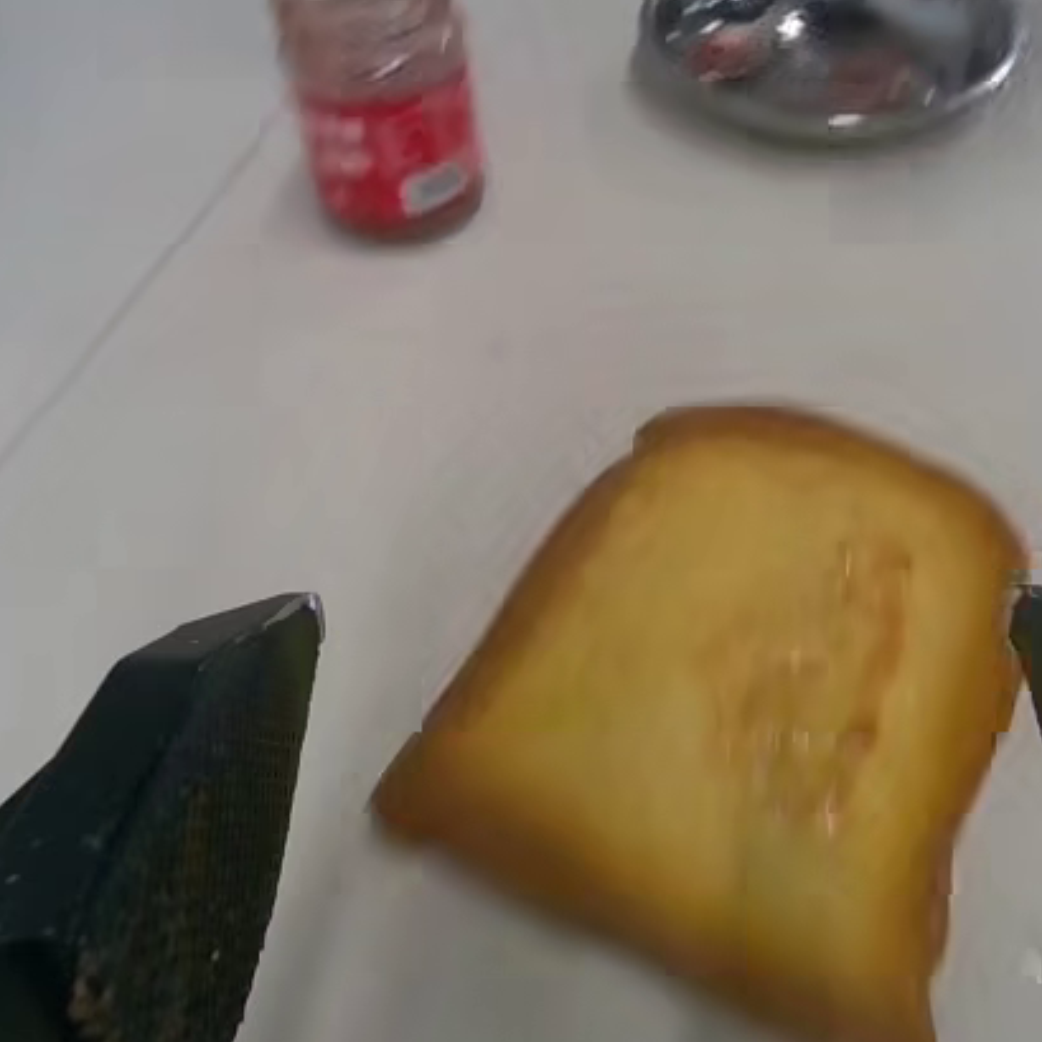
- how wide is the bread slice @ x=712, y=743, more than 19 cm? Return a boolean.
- false
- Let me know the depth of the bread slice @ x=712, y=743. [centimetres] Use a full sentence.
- The bread slice @ x=712, y=743 sits 19.8 cm from the camera.
